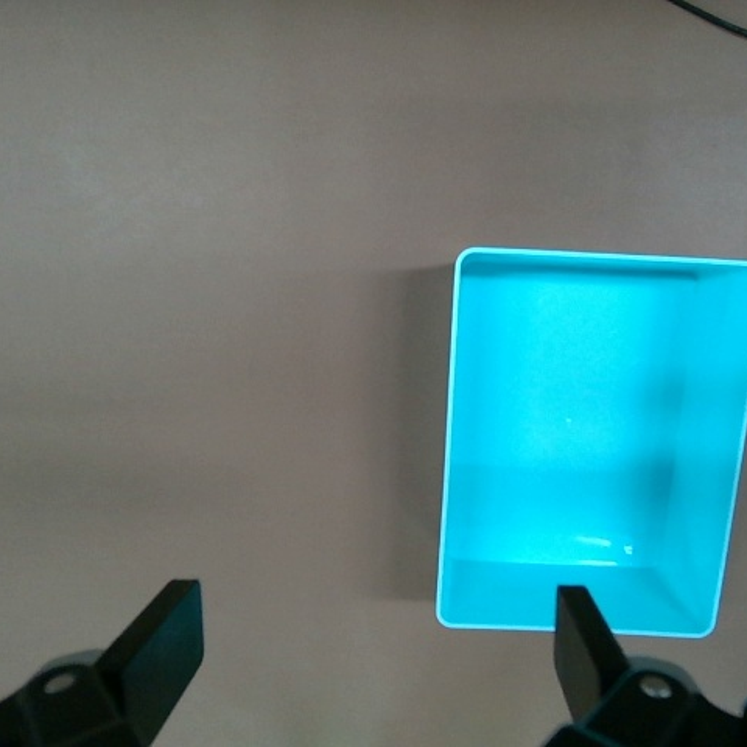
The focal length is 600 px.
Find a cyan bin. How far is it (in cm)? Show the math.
Location: (607, 260)
Opposite edges: (446, 436), (743, 452)
Apparent span = √((743 − 446)² + (452 − 436)²) = 297 px
Physical span ≈ 25.9 cm
Distance from the camera = focal length × physical span ÷ apparent span = 600 × 25.9 ÷ 297 = 52.3 cm
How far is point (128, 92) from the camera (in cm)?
52.4
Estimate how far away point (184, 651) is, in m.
0.140
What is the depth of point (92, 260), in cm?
55.5
